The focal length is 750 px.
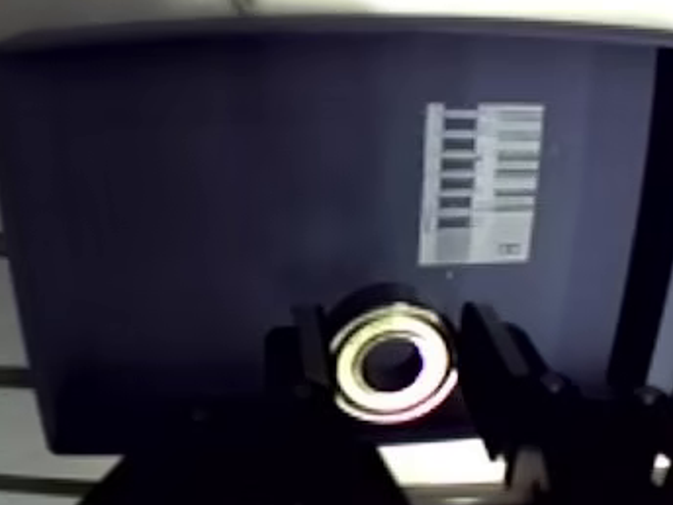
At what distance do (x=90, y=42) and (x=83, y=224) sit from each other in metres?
0.059

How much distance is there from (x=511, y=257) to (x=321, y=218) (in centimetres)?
6.2

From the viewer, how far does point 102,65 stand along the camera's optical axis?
193 millimetres

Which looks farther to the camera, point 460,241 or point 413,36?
point 460,241

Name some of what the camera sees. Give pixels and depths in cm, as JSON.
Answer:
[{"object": "dark tray", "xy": [179, 198], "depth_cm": 21.2}, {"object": "white label", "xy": [482, 181], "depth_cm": 22.0}]

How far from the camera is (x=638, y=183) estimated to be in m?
0.227

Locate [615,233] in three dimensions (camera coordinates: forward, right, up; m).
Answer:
(0.234, 0.091, 0.006)

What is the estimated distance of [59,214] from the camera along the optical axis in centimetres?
20.8

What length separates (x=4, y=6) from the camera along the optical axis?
0.188 meters

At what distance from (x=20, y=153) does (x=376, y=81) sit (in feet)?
0.329

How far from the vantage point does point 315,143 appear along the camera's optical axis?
0.690ft

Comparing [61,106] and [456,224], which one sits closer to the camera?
[61,106]

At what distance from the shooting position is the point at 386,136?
21.2 cm

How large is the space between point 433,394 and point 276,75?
94 mm

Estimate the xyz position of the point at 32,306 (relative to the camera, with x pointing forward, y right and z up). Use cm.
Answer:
(20.0, -8.6, -1.5)

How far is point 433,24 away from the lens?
0.624 feet

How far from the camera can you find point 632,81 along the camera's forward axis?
0.213 m
